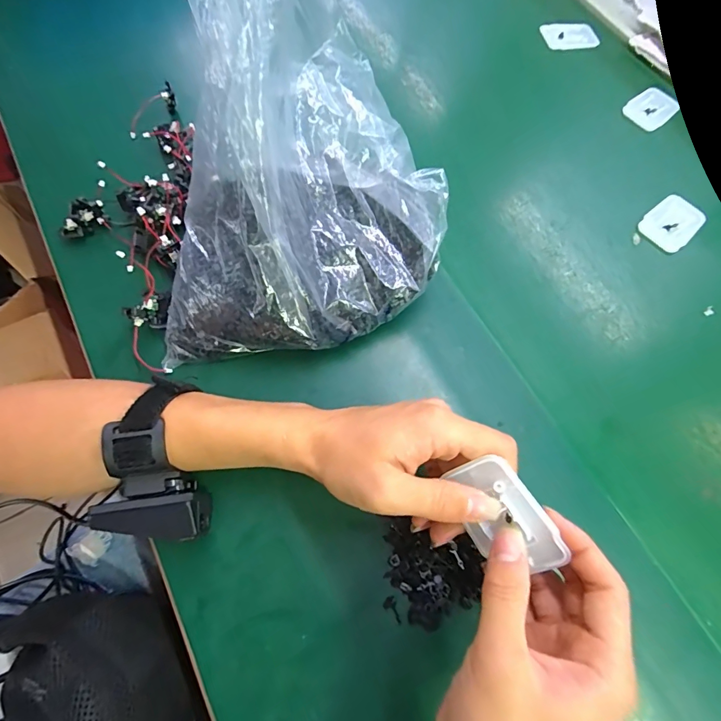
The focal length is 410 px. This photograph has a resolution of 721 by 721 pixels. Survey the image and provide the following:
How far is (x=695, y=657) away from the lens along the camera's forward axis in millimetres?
262

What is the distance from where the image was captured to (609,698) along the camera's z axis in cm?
16.9

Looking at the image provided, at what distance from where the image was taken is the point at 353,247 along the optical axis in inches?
11.75

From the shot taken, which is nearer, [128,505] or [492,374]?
[128,505]

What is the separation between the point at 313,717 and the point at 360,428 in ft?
0.603

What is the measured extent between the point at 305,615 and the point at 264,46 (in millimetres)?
335

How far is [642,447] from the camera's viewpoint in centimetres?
32.2

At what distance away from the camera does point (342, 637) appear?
0.860 ft

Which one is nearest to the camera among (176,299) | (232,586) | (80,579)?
(232,586)

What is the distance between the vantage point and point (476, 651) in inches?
7.25

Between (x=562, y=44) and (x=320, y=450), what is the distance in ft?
1.921

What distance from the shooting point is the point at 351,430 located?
0.752 ft

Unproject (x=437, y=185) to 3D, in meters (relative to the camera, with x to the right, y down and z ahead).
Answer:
(0.055, -0.125, 0.291)

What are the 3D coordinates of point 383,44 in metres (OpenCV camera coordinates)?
(0.028, -0.376, 0.486)

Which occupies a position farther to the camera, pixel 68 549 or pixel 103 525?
pixel 68 549

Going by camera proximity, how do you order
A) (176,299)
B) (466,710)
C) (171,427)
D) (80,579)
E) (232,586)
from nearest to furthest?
(466,710) → (171,427) → (232,586) → (176,299) → (80,579)

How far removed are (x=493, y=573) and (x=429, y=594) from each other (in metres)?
0.085

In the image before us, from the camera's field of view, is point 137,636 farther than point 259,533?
Yes

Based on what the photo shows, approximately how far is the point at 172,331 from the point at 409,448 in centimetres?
20.7

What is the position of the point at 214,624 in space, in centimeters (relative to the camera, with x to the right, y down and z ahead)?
(-9.5, 17.2, 26.6)

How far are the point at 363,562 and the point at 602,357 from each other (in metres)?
0.254

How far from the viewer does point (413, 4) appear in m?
0.762

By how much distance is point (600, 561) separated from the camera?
0.202m
